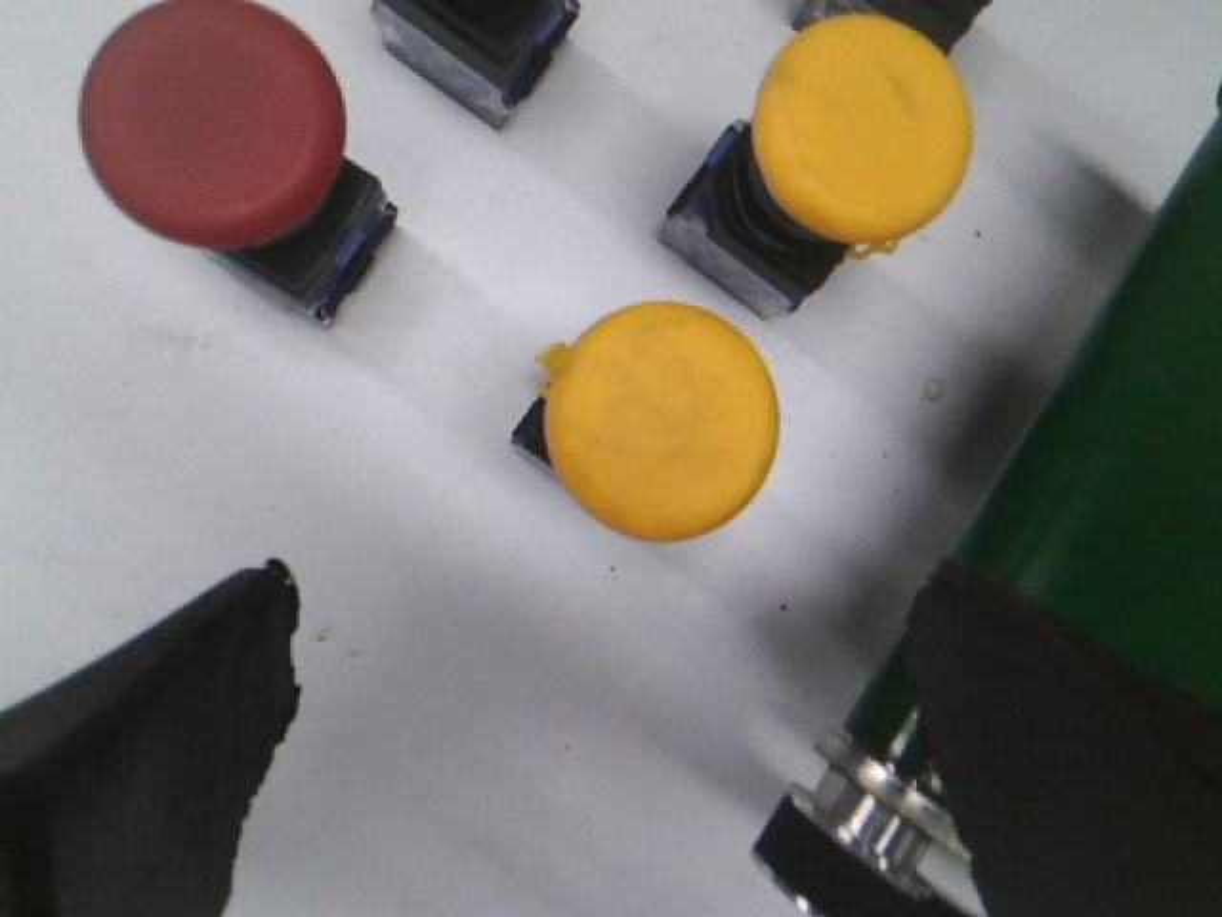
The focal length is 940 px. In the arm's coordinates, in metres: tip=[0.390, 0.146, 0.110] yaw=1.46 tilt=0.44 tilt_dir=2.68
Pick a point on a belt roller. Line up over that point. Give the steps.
Belt roller: at (869, 805)
Spot straight below the gripper: (525, 582)
Gap right in the picture ≈ 0.051 m
Gap up in the picture ≈ -0.027 m
Picture right, in the arm's axes = (cos(yaw), sin(yaw)) = (cos(1.46), sin(1.46)) = (0.111, 0.994)
Picture up, in the arm's axes = (-sin(yaw), cos(yaw)) = (-0.994, 0.111)
Move = gap right * picture right + gap up * picture up = 0.051 * (0.111, 0.994) + (-0.027) * (-0.994, 0.111) = (0.032, 0.048) m
Goal = tip + move = (0.390, 0.146) + (0.032, 0.048) = (0.422, 0.194) m
Length of the move = sqrt(0.032^2 + 0.048^2) = 0.058 m
Lined up to begin with (within 0.02 m)? 0.058 >= 0.02, so no
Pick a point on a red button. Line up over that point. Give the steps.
Red button: at (212, 119)
Spot straight below the gripper: (525, 582)
Gap right in the picture ≈ -0.057 m
Gap up in the picture ≈ 0.077 m
Picture right, in the arm's axes = (cos(yaw), sin(yaw)) = (cos(1.46), sin(1.46)) = (0.111, 0.994)
Picture up, in the arm's axes = (-sin(yaw), cos(yaw)) = (-0.994, 0.111)
Move = gap right * picture right + gap up * picture up = -0.057 * (0.111, 0.994) + 0.077 * (-0.994, 0.111) = (-0.083, -0.048) m
Goal = tip + move = (0.390, 0.146) + (-0.083, -0.048) = (0.307, 0.098) m
Length of the move = sqrt((-0.083)^2 + (-0.048)^2) = 0.096 m
Lined up to begin with (within 0.02 m)? 0.096 >= 0.02, so no
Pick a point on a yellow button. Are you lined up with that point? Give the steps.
Yellow button: at (663, 419)
Spot straight below the gripper: (525, 582)
Gap right in the picture ≈ 0.013 m
Gap up in the picture ≈ 0.035 m
Picture right, in the arm's axes = (cos(yaw), sin(yaw)) = (cos(1.46), sin(1.46)) = (0.111, 0.994)
Picture up, in the arm's axes = (-sin(yaw), cos(yaw)) = (-0.994, 0.111)
Move = gap right * picture right + gap up * picture up = 0.013 * (0.111, 0.994) + 0.035 * (-0.994, 0.111) = (-0.033, 0.017) m
Goal = tip + move = (0.390, 0.146) + (-0.033, 0.017) = (0.357, 0.163) m
Length of the move = sqrt((-0.033)^2 + 0.017^2) = 0.037 m
Lined up (within 0.02 m)? 0.037 >= 0.02, so no
